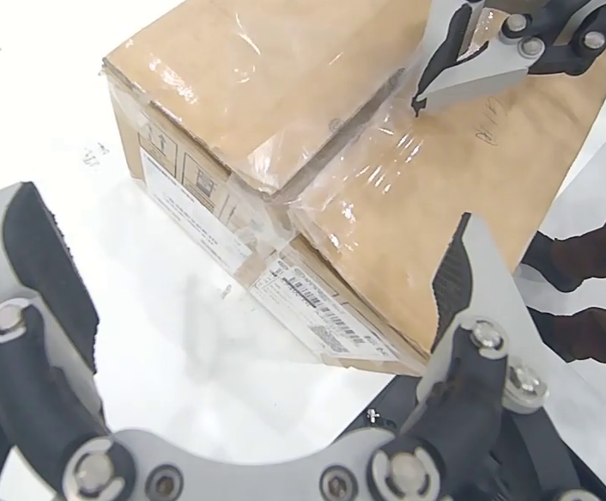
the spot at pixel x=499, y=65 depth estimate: 0.177 metres.
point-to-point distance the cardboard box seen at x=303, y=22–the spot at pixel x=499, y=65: 0.115 metres.
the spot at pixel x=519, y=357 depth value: 0.091 metres.
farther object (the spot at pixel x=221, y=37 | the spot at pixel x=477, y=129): The spot at pixel x=477, y=129.
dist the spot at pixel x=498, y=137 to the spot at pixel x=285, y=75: 0.135 metres.
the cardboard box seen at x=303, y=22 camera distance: 0.232 metres.
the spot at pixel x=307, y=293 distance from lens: 0.250 metres.
